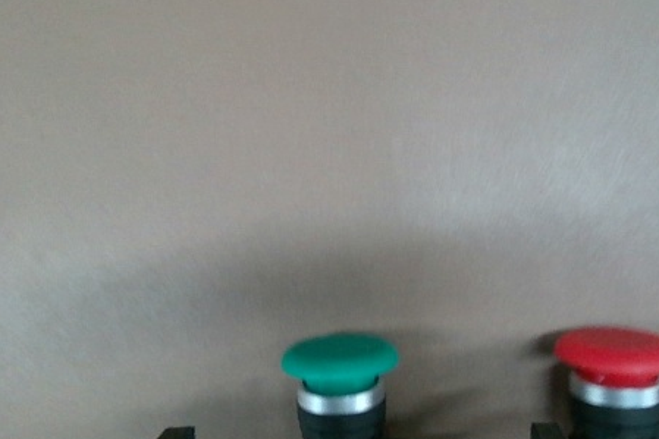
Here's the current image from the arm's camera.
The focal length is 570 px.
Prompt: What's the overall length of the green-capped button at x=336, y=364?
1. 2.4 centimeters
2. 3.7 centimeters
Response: 2. 3.7 centimeters

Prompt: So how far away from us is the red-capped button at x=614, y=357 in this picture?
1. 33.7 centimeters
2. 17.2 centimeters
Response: 2. 17.2 centimeters

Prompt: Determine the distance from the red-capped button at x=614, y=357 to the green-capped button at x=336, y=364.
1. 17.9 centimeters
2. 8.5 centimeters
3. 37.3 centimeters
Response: 2. 8.5 centimeters

